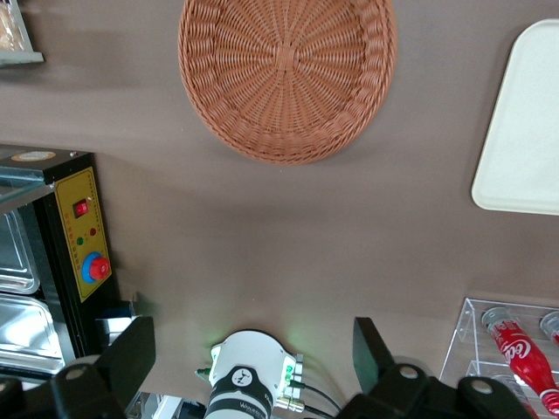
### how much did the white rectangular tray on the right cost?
i can't tell what it cost from the photo.

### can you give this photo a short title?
robot gripper over a tabletop

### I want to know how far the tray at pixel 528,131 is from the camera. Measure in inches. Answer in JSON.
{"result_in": 19.4}

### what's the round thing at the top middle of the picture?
a woven wicker basket

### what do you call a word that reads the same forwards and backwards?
it's called a palindrome, like 'level'.

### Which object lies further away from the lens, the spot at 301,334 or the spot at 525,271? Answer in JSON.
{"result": "spot at 301,334"}

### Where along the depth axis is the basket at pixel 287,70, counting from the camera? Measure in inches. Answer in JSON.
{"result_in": 19.7}

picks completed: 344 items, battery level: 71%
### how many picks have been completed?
344 items

